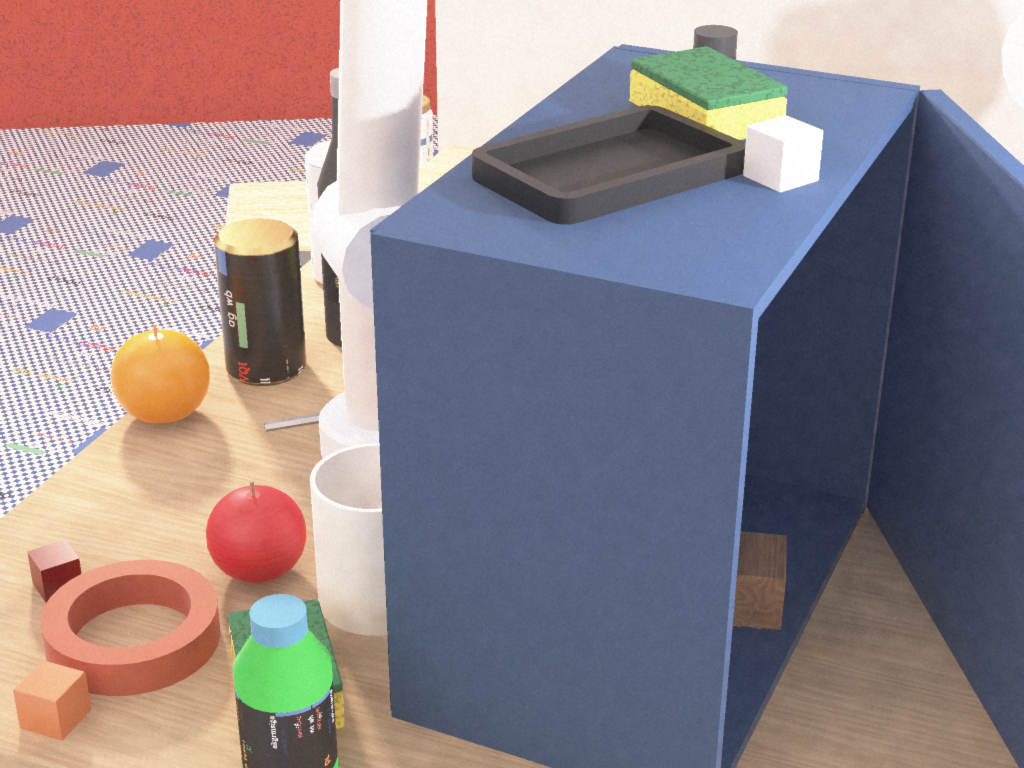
the surface at (94, 50) distance to camera ... 432.4 centimetres
the sponge located at (707, 89) distance to camera ... 94.1 centimetres
the block located at (760, 581) distance to camera ... 102.4 centimetres
camera proximity the tray located at (607, 163) vs the can located at (261, 301) ... the tray
the surface at (842, 209) depth estimate ... 107.9 centimetres
the surface at (424, 345) depth estimate ... 84.8 centimetres
